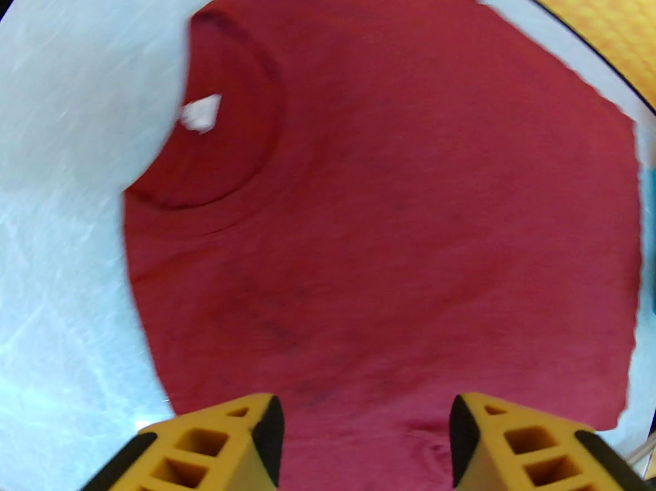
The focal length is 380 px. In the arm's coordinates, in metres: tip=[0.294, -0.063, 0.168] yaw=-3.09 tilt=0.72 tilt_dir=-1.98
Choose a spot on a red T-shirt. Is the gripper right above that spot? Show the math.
Red T-shirt: pixel (390, 199)
Spot straight below the gripper: (248, 321)
Error right in the picture: about 0.105 m
Error up in the picture: about 0.090 m
Picture right, in the arm's axes = (cos(yaw), sin(yaw)) = (cos(-3.09), sin(-3.09)) = (-0.999, -0.052)
Picture up, in the arm's axes = (-sin(yaw), cos(yaw)) = (0.052, -0.999)
Move = error right * picture right + error up * picture up = 0.105 * (-0.999, -0.052) + 0.090 * (0.052, -0.999) = (-0.100, -0.095) m
Goal = tip + move = (0.294, -0.063) + (-0.100, -0.095) = (0.194, -0.158) m
Distance to move = sqrt((-0.100)^2 + (-0.095)^2) = 0.138 m
Lined up (within 0.02 m)? 0.138 >= 0.02, so no
